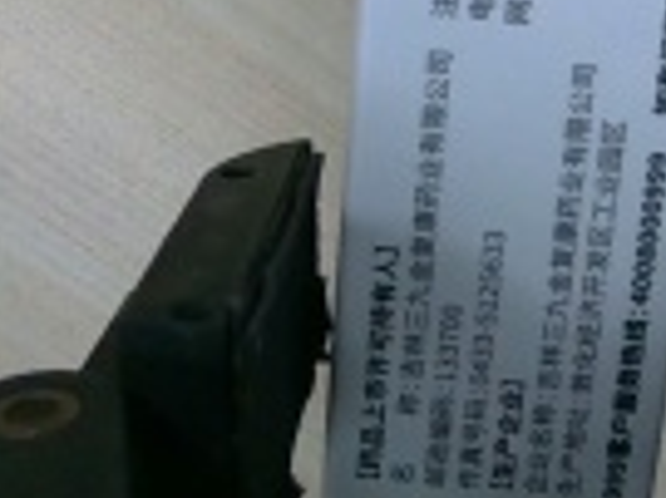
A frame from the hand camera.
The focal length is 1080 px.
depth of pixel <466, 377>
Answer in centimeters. 8.4 cm
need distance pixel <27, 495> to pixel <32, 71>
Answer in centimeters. 12.5 cm
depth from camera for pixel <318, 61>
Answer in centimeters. 17.5 cm
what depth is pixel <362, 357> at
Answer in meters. 0.084 m
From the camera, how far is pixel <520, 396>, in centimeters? 8.4 cm
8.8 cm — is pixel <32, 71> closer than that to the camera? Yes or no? No
